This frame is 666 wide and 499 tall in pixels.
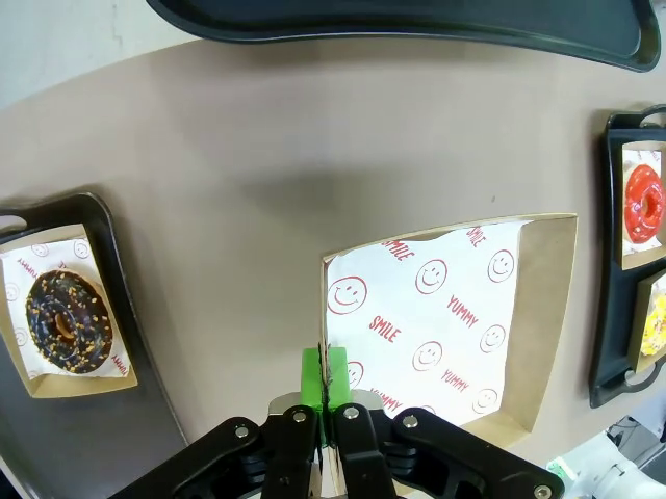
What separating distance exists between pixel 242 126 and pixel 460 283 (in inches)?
8.21

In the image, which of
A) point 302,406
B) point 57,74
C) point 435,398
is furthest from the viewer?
point 57,74

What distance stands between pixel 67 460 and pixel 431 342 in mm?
438

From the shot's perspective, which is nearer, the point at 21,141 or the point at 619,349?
the point at 21,141

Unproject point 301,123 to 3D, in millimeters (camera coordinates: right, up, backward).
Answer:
(-25, 106, -291)

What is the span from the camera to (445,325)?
17.8cm

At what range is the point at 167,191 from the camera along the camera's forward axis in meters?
0.285

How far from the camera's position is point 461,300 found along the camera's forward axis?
0.581ft

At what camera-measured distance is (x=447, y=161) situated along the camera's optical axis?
1.045ft

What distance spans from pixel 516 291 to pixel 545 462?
453 mm

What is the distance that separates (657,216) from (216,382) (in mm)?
528

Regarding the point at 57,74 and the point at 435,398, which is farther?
the point at 57,74

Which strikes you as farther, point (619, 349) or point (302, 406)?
point (619, 349)

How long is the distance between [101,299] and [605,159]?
507mm

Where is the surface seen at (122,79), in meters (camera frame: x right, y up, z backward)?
(-0.176, 0.147, -0.258)

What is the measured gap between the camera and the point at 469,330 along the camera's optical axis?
0.184 metres

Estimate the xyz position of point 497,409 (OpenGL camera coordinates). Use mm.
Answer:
(104, -98, -208)

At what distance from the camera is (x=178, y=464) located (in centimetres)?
7.8

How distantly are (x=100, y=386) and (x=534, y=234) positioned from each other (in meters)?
0.355

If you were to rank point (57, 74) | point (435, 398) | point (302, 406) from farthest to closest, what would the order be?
point (57, 74)
point (435, 398)
point (302, 406)

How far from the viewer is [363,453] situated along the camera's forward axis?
8.4 cm

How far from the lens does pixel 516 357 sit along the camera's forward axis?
0.637ft

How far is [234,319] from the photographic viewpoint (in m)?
0.317
